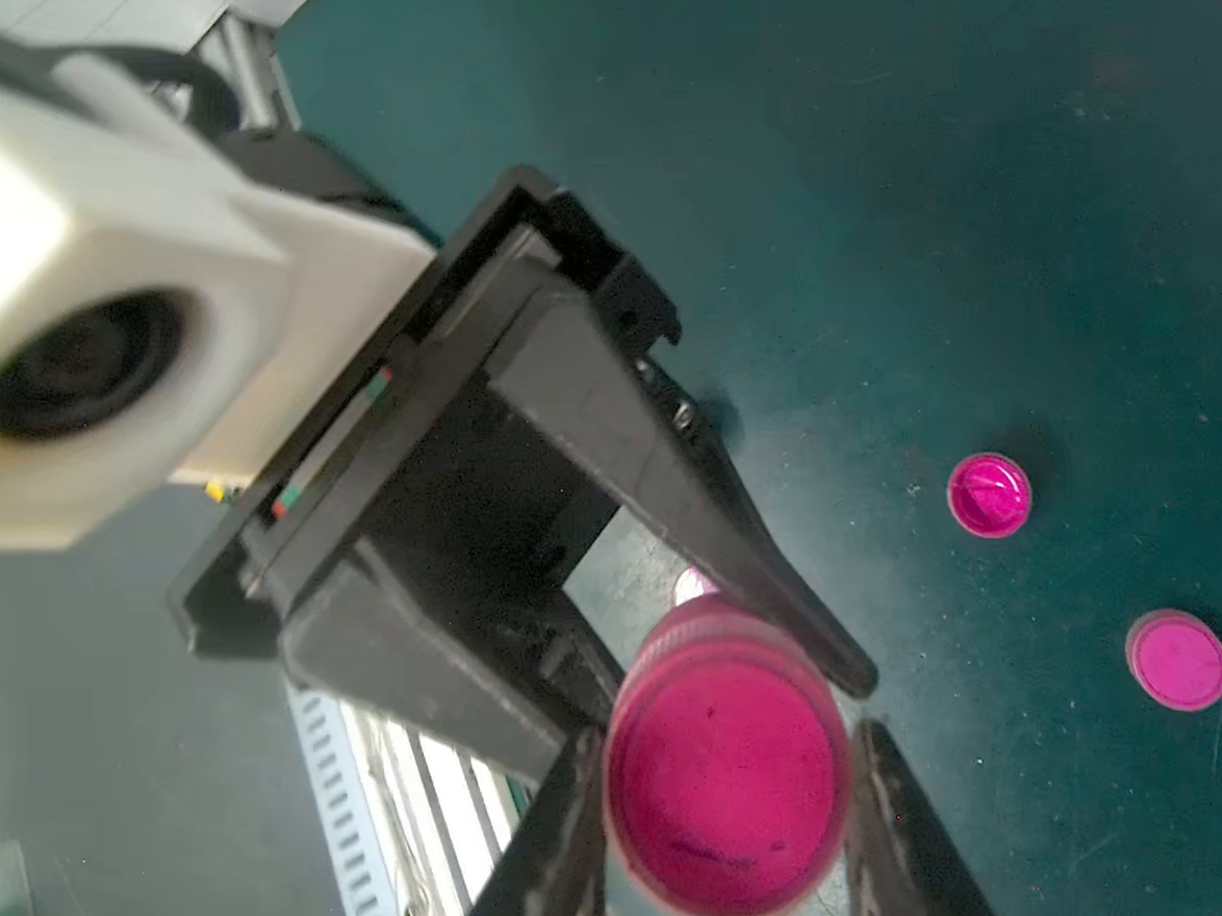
Prompt: From the camera, which is not to the left of the other, the lid or the open jar?
Response: the lid

Prompt: Which is nearer to bumping into the bottom border of the picture: the open jar or the lid?
Response: the lid

Prompt: If the lid were nudged slightly to the left from the camera's view, would the lid and the open jar end up closer together or further apart?
Response: closer together

